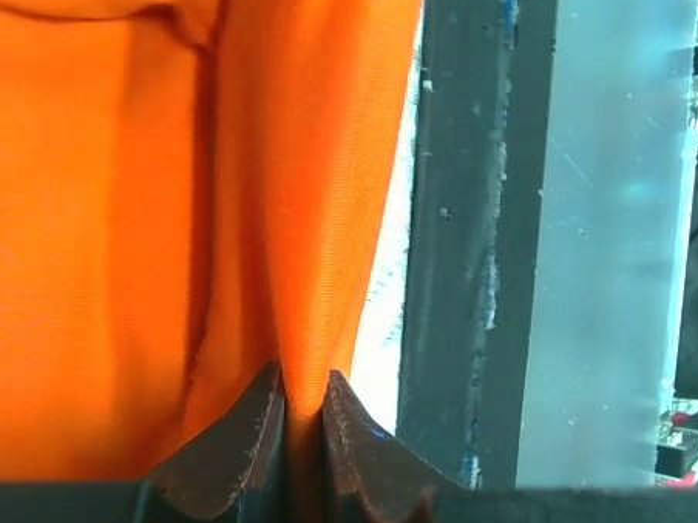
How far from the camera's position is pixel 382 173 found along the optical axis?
13.2 cm

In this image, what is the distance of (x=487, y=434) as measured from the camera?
0.300 meters

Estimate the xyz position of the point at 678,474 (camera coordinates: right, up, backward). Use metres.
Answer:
(0.351, -0.227, -0.647)

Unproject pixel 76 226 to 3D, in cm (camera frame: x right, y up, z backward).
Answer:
(-5.7, 0.8, -12.5)

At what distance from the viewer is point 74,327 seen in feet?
0.409

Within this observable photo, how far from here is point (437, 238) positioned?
256 millimetres

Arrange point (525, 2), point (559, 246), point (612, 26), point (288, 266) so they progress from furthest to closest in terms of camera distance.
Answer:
point (612, 26) → point (559, 246) → point (525, 2) → point (288, 266)

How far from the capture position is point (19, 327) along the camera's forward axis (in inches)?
4.52

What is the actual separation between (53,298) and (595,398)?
0.419 meters

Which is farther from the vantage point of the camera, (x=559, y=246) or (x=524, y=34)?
(x=559, y=246)

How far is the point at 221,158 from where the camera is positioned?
5.58 inches

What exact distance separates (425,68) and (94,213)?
0.512 ft

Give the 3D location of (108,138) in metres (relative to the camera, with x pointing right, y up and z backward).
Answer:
(-0.052, 0.027, -0.130)

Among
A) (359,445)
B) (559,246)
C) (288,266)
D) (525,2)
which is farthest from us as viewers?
(559,246)

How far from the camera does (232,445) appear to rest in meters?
0.092

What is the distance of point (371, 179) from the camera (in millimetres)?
129

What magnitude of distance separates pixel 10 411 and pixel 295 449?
0.057 metres

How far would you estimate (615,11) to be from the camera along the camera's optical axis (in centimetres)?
42.9

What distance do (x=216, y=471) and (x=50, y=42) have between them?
0.091 metres

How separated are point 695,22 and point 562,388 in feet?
1.534

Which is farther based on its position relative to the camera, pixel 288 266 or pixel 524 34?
pixel 524 34

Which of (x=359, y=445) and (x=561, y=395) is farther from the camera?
(x=561, y=395)

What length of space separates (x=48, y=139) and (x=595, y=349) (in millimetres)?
409
